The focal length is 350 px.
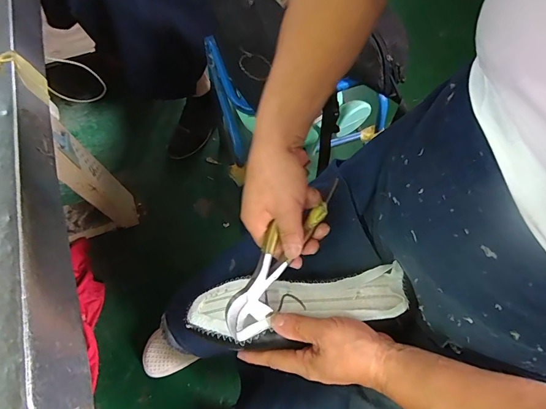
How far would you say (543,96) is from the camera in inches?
8.18

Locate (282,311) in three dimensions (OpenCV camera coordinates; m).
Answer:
(0.010, 0.115, 0.382)

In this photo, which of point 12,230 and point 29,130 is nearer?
point 12,230

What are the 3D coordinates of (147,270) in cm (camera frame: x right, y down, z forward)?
(-35.5, 18.7, 100.7)

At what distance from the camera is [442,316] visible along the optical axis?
0.335m

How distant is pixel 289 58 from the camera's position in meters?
0.343

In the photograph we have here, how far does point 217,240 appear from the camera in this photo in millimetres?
1034

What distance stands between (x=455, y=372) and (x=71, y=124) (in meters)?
1.333

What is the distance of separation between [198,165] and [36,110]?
0.733 metres

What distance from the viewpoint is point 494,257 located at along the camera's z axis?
260 mm

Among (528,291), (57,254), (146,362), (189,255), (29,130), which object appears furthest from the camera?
(189,255)

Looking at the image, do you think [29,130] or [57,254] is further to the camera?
[29,130]

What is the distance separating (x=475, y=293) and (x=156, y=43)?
81.9cm

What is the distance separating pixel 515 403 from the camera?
0.897ft

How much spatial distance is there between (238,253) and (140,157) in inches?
18.44

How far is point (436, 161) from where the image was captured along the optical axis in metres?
0.304

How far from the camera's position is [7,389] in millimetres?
259

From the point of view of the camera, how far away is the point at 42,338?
0.276 meters

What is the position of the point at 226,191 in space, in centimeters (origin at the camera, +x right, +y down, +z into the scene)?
(-14.4, -4.1, 109.7)

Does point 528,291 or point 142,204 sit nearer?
point 528,291

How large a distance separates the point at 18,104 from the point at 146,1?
49.3cm

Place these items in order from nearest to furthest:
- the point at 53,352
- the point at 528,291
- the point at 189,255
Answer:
1. the point at 528,291
2. the point at 53,352
3. the point at 189,255

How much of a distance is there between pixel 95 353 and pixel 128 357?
0.102 metres
